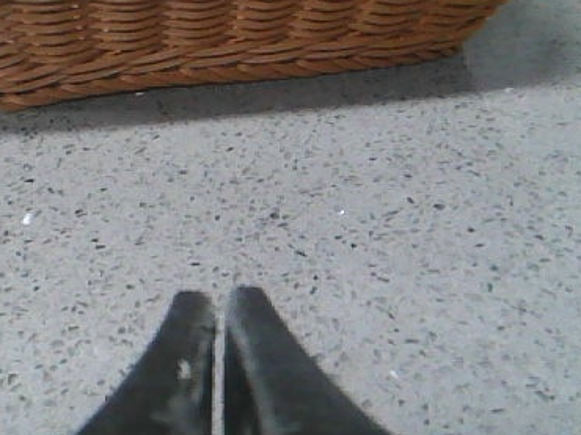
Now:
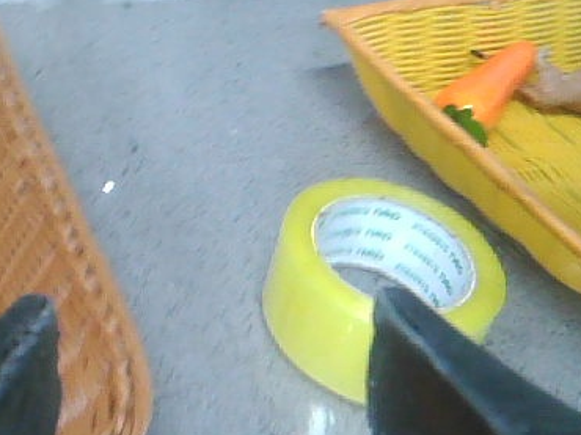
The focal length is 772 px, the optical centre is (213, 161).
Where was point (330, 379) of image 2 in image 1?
out of view
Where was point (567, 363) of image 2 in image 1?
out of view
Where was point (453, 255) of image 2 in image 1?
out of view
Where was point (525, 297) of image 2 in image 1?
out of view
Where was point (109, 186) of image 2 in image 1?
out of view
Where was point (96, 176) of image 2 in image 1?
out of view
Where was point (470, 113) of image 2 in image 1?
out of view
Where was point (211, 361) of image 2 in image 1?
out of view
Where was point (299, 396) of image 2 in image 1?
out of view
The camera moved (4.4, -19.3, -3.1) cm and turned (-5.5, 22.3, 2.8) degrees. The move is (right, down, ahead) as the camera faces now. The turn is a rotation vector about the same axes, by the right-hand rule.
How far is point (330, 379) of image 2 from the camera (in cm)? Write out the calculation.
Match in image 1: out of view, so can't triangulate
Estimated depth ≈ 35.9 cm
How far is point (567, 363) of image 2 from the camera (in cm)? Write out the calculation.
Match in image 1: out of view, so can't triangulate
Estimated depth ≈ 40.2 cm
